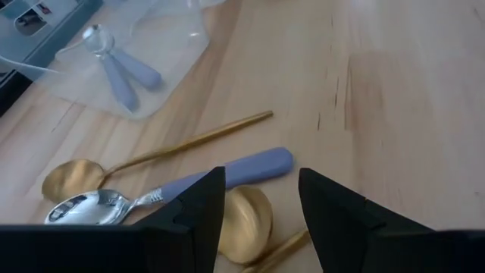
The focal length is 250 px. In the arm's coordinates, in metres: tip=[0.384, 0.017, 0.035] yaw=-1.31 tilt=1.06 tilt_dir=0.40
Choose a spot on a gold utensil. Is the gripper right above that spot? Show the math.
Gold utensil: at (300, 239)
Spot straight below the gripper: (280, 217)
Error right in the image ≈ 0.010 m
Error up in the image ≈ -0.013 m
Image right, in the arm's axes = (cos(yaw), sin(yaw)) = (cos(-1.31), sin(-1.31)) = (0.258, -0.966)
Image up, in the arm's axes = (-sin(yaw), cos(yaw)) = (0.966, 0.258)
Move = error right × image right + error up × image up = 0.010 × (0.258, -0.966) + (-0.013) × (0.966, 0.258) = (-0.010, -0.013) m
Goal = tip + move = (0.384, 0.017) + (-0.010, -0.013) = (0.374, 0.004) m
Distance to move = √((-0.010)² + (-0.013)²) = 0.016 m
Lined up (within 0.02 m)? 0.016 < 0.02, so yes
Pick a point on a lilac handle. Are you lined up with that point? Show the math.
Lilac handle: at (267, 165)
Spot straight below the gripper: (280, 217)
Error right in the image ≈ -0.004 m
Error up in the image ≈ 0.031 m
Image right, in the arm's axes = (cos(yaw), sin(yaw)) = (cos(-1.31), sin(-1.31)) = (0.258, -0.966)
Image up, in the arm's axes = (-sin(yaw), cos(yaw)) = (0.966, 0.258)
Move = error right × image right + error up × image up = -0.004 × (0.258, -0.966) + 0.031 × (0.966, 0.258) = (0.029, 0.012) m
Goal = tip + move = (0.384, 0.017) + (0.029, 0.012) = (0.413, 0.029) m
Distance to move = √(0.029² + 0.012²) = 0.031 m
Lined up (within 0.02 m)? 0.031 ≥ 0.02, so no
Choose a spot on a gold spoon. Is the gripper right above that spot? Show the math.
Gold spoon: at (79, 177)
Spot straight below the gripper: (280, 217)
Error right in the image ≈ -0.144 m
Error up in the image ≈ 0.039 m
Image right, in the arm's axes = (cos(yaw), sin(yaw)) = (cos(-1.31), sin(-1.31)) = (0.258, -0.966)
Image up, in the arm's axes = (-sin(yaw), cos(yaw)) = (0.966, 0.258)
Move = error right × image right + error up × image up = -0.144 × (0.258, -0.966) + 0.039 × (0.966, 0.258) = (0.001, 0.149) m
Goal = tip + move = (0.384, 0.017) + (0.001, 0.149) = (0.385, 0.166) m
Distance to move = √(0.001² + 0.149²) = 0.149 m
Lined up (within 0.02 m)? 0.149 ≥ 0.02, so no
